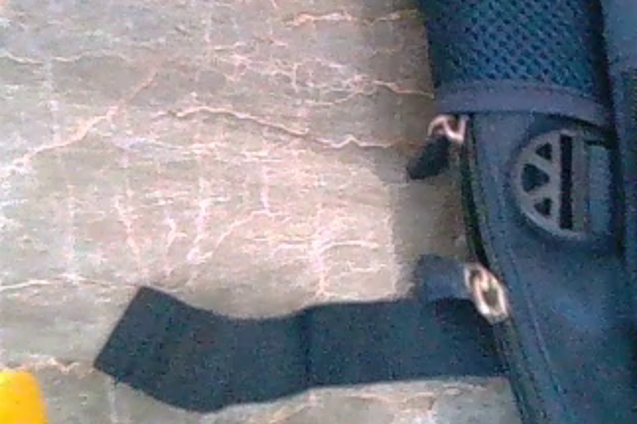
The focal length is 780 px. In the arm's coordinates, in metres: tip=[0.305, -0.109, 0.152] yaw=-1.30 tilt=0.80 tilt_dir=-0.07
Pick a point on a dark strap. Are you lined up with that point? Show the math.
Dark strap: pixel (196, 359)
Spot straight below the gripper: (275, 363)
Error right in the image: about -0.022 m
Error up in the image: about 0.002 m
Image right, in the arm's axes = (cos(yaw), sin(yaw)) = (cos(-1.30), sin(-1.30)) = (0.267, -0.964)
Image up, in the arm's axes = (-sin(yaw), cos(yaw)) = (0.964, 0.267)
Move = error right * image right + error up * image up = -0.022 * (0.267, -0.964) + 0.002 * (0.964, 0.267) = (-0.004, 0.022) m
Target = tip + move = (0.305, -0.109) + (-0.004, 0.022) = (0.301, -0.087) m
Distance to move = sqrt((-0.004)^2 + 0.022^2) = 0.022 m
Lined up (within 0.02 m)? 0.022 >= 0.02, so no
